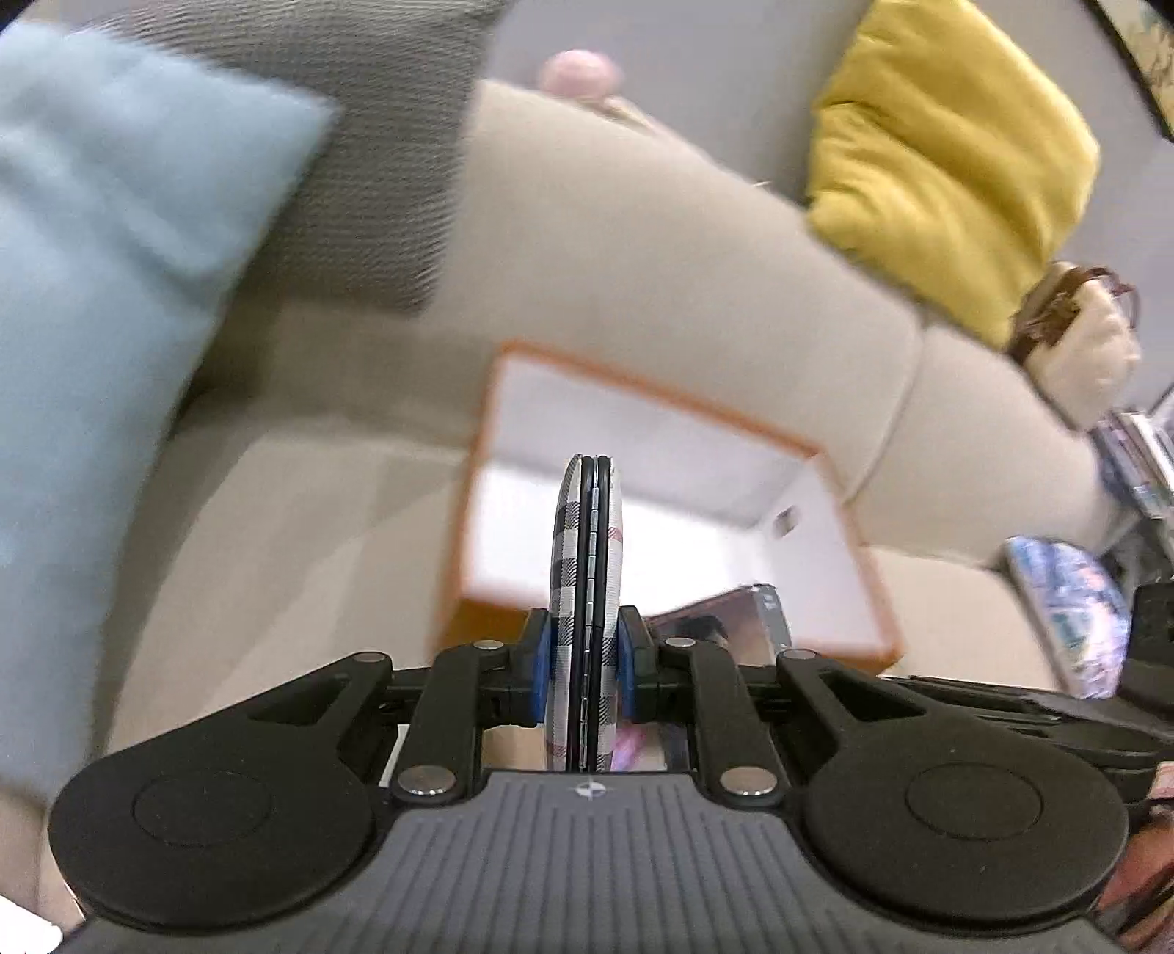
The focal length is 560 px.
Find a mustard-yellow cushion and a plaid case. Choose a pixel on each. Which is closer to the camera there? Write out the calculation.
Mustard-yellow cushion: pixel (947, 162), depth ≈ 41.4 cm
Plaid case: pixel (585, 588), depth ≈ 12.7 cm
Comparison: 12.7 < 41.4
Closer: plaid case
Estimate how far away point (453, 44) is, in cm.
26.2
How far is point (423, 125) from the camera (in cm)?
29.4
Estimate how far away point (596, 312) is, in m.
0.43
